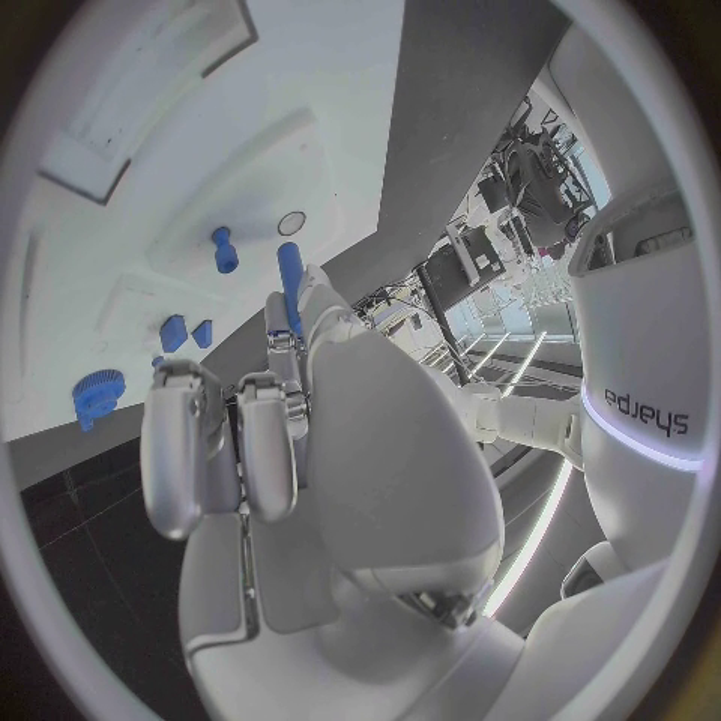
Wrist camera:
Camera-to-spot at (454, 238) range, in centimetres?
111.8 cm

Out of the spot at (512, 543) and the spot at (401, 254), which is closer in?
the spot at (401, 254)

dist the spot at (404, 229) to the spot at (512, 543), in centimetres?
326.1 cm

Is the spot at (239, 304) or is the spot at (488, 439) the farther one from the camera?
the spot at (488, 439)

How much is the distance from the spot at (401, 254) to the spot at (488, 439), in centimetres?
39.9 cm

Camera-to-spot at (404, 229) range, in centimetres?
27.9 cm

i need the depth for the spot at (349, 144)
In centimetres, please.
10.0 cm

